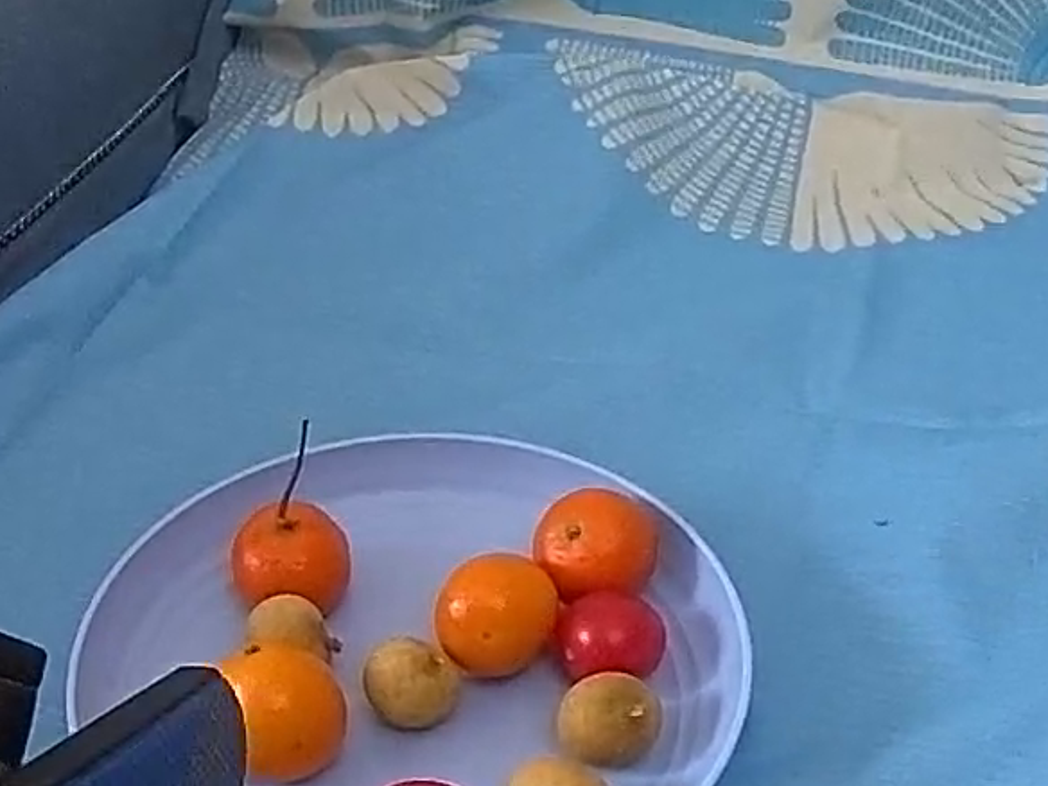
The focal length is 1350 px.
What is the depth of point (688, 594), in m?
0.388
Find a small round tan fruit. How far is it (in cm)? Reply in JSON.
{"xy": [411, 677], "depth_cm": 35.2}
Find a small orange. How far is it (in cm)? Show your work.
Pixel: (492, 605)
Endpoints: (496, 553), (496, 677)
Apparent span = 677 − 553 = 124 px
Actual span ≈ 3.5 cm
Distance = focal length × actual span ÷ apparent span = 1350 × 3.5 ÷ 124 = 38.1 cm
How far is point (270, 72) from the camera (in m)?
0.693
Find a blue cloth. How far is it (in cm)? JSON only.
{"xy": [1011, 474], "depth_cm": 45.6}
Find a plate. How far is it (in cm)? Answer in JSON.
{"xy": [431, 499], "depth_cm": 43.1}
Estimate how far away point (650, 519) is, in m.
0.402
